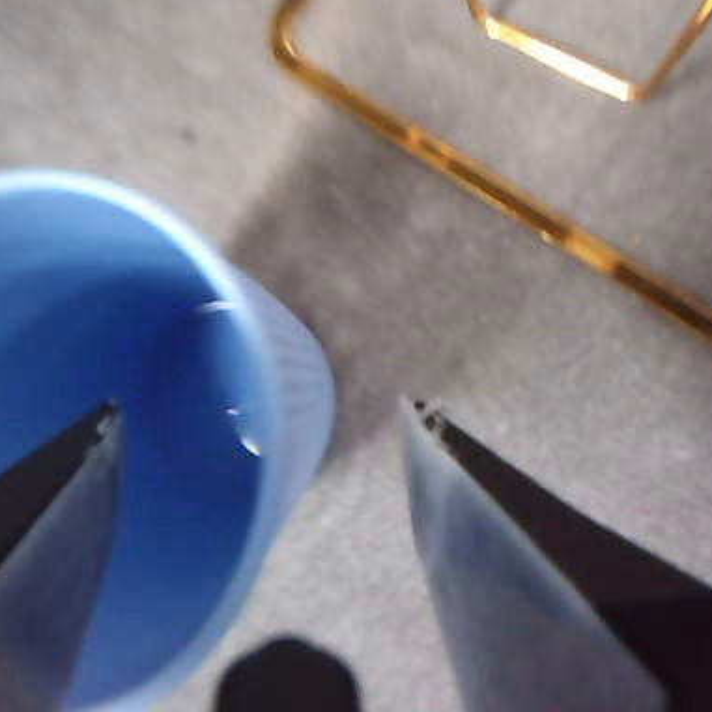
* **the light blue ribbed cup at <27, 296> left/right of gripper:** left
